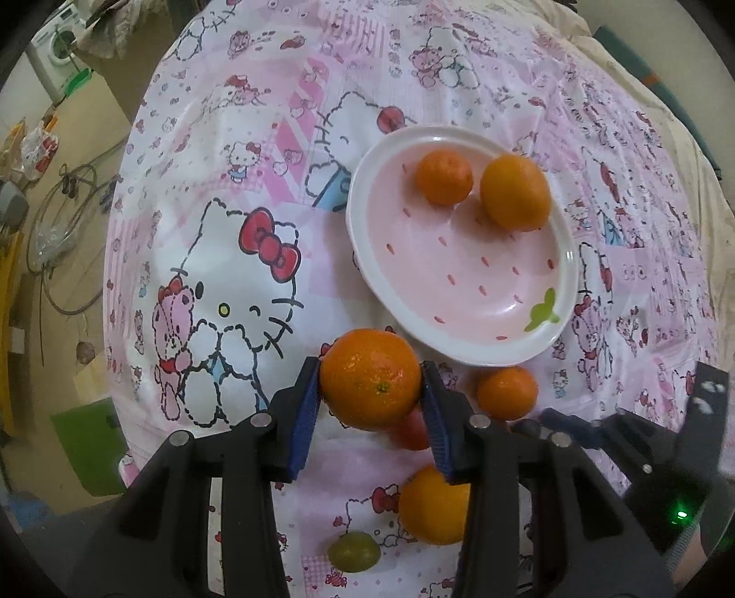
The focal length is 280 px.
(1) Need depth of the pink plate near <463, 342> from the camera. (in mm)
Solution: ~172 millimeters
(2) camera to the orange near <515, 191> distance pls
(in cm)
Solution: ~18.0 centimeters
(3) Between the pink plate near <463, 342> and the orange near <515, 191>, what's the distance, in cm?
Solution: ~11.7 centimeters
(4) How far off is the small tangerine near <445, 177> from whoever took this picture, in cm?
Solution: ~18.9 centimeters
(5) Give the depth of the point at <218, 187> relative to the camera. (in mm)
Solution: ~156 millimeters
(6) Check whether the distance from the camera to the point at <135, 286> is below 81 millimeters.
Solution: Nope
